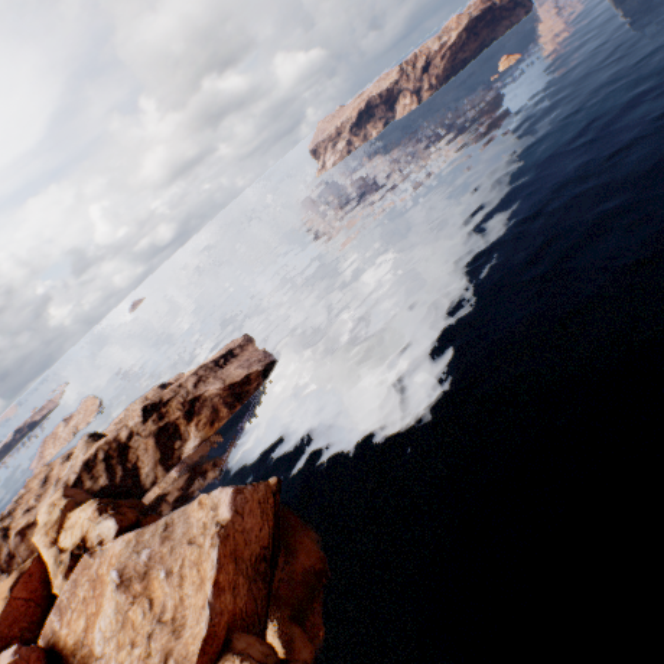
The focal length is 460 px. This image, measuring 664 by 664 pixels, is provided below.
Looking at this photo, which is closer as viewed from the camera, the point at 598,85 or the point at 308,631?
the point at 308,631

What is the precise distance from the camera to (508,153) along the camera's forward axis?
7760 cm

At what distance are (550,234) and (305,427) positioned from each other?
3661 centimetres

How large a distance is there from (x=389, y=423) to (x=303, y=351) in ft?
95.8

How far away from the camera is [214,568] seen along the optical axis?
122 ft

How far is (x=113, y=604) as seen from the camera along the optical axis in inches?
1744

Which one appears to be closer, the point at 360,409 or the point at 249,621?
the point at 249,621

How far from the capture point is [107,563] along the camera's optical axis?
47.7 meters

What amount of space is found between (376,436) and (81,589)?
3396cm

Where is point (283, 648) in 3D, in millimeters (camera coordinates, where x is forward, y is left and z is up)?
(36384, 3708, -24024)

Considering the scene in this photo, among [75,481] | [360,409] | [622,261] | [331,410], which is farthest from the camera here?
[75,481]

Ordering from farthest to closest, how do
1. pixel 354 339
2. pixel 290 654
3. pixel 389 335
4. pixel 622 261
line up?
pixel 354 339 > pixel 389 335 > pixel 622 261 > pixel 290 654

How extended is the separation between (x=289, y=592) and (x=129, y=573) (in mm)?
15254

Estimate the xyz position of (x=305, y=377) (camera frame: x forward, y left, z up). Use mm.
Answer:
(66902, 3899, -6465)

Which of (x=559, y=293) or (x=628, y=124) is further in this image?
(x=628, y=124)

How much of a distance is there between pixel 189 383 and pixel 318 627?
4951cm

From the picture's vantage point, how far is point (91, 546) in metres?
59.0

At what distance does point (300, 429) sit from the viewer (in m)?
57.5

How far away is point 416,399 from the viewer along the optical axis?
47157mm

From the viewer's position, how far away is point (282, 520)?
47315 millimetres

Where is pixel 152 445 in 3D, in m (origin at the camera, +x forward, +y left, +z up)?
(73.96, 28.49, -17.82)

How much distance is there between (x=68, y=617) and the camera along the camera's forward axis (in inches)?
1894

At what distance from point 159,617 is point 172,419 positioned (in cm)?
3796
